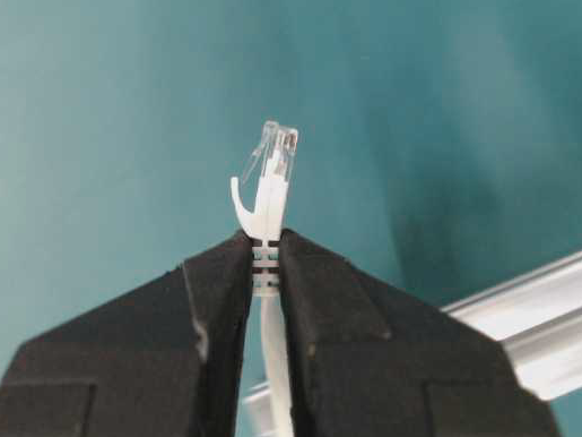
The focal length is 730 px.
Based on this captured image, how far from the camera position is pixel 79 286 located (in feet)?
0.74

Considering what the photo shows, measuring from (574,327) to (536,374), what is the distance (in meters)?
0.02

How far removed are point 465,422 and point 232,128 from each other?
16.6 centimetres

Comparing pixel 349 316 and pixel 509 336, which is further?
pixel 509 336

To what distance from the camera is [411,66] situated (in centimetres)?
22.7

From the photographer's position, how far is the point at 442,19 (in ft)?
0.75

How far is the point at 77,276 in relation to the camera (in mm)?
227

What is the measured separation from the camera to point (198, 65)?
23.1cm

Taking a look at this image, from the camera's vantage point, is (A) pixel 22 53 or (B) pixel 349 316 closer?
(B) pixel 349 316

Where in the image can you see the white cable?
(268, 203)

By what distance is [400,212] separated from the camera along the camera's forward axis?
0.734 feet

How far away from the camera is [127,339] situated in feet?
0.28

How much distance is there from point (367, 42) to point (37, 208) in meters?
0.12

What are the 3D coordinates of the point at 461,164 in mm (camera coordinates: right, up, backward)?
(52, 16, -224)

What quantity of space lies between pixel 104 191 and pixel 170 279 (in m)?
0.13

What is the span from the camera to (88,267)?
227 millimetres

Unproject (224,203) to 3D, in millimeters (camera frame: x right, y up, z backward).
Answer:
(-21, 5, -227)

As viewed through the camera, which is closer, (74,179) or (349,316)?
(349,316)
